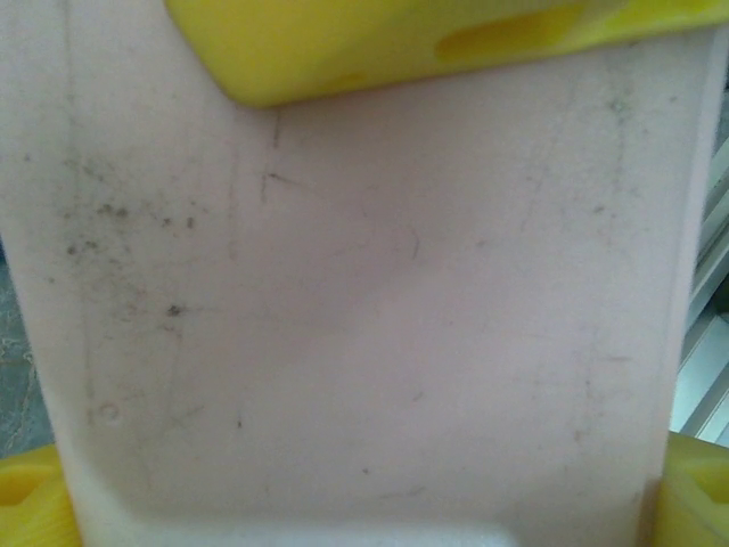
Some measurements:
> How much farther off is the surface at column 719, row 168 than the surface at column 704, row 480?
I'd say 20.5 centimeters.
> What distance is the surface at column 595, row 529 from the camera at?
Maybe 6.0 centimeters.
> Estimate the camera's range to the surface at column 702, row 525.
5.4 centimeters, roughly.
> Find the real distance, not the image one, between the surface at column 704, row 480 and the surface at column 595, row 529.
I get 2.3 centimeters.
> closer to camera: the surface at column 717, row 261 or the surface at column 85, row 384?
Looks like the surface at column 85, row 384.
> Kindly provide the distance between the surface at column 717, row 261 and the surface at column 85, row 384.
That's roughly 32.4 centimeters.
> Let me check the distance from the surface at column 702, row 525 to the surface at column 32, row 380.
Roughly 29.8 centimeters.
